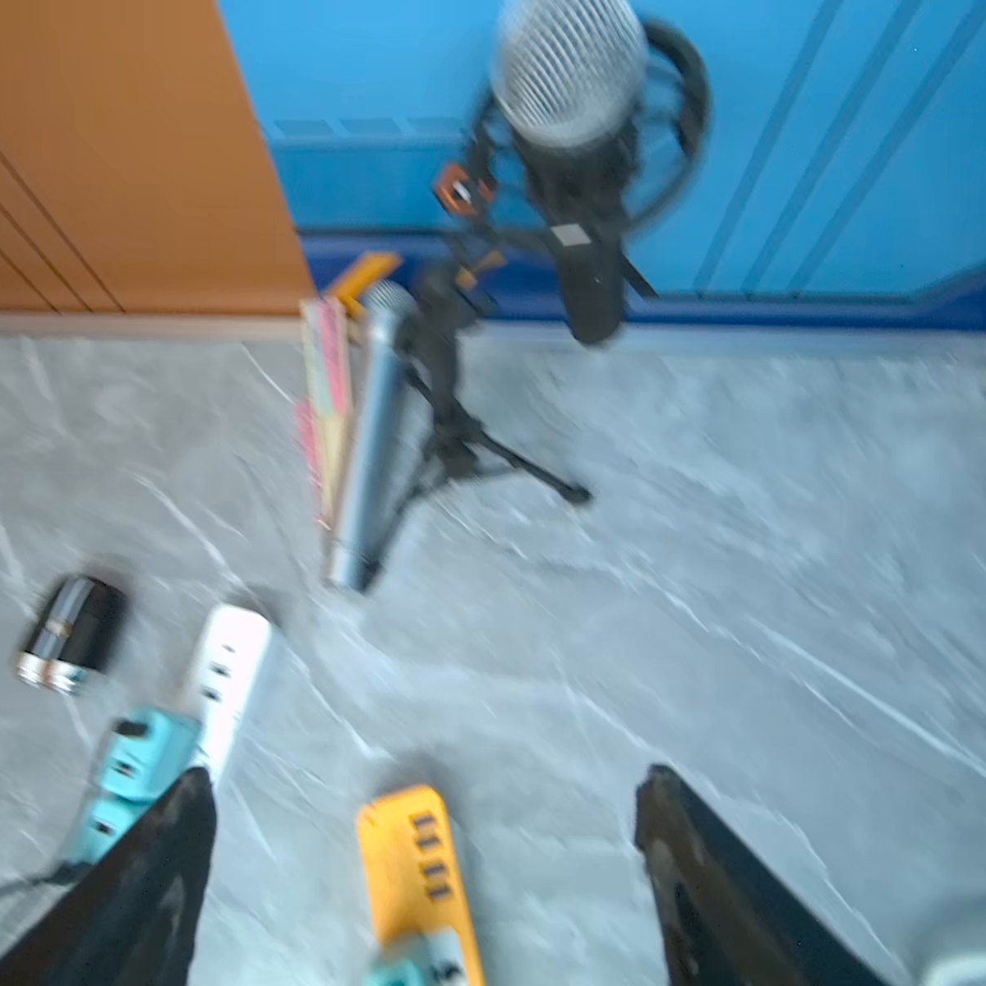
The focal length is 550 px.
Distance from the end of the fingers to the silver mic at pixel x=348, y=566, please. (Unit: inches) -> 10.8
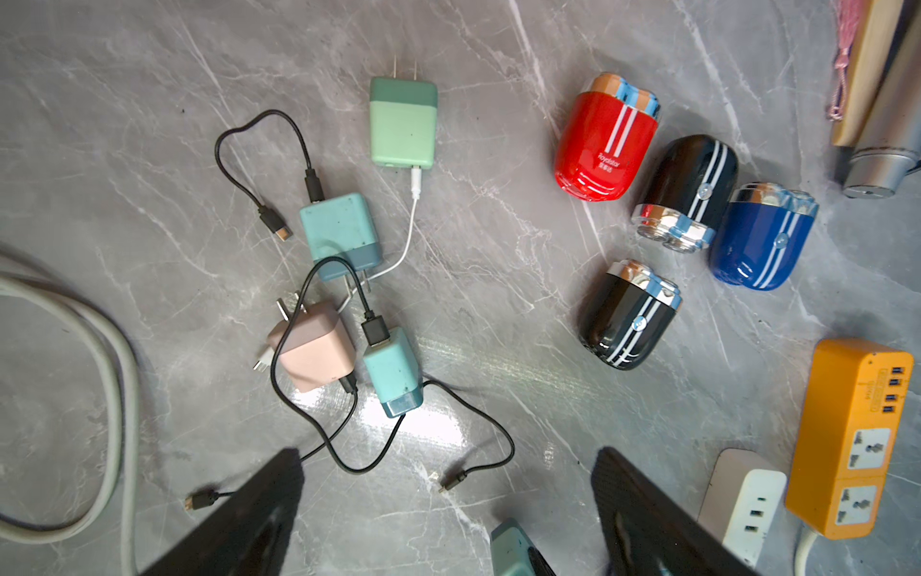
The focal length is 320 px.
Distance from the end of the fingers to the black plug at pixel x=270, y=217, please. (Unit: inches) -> 7.6
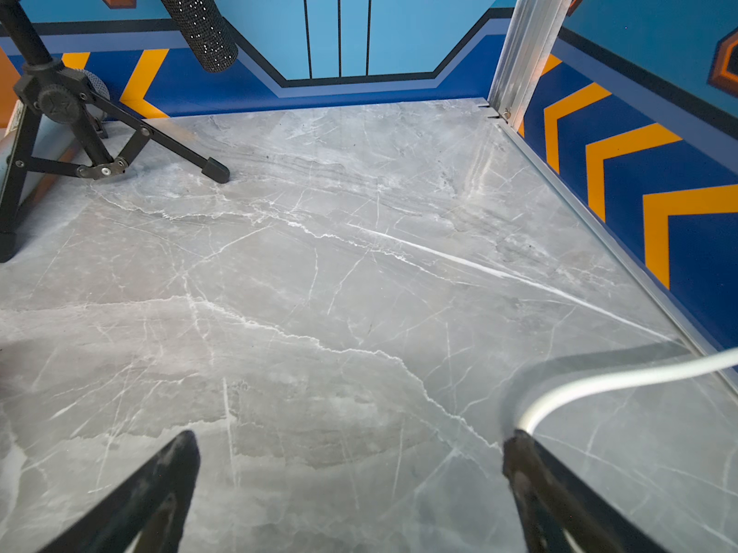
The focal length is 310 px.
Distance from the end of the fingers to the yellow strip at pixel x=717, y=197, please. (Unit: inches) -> 12.9
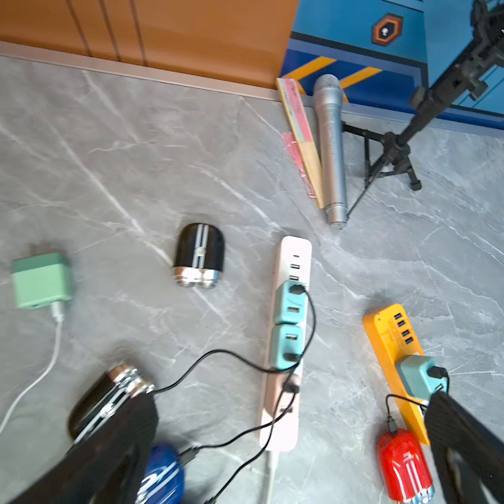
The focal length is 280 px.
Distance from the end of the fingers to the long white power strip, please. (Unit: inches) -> 10.2
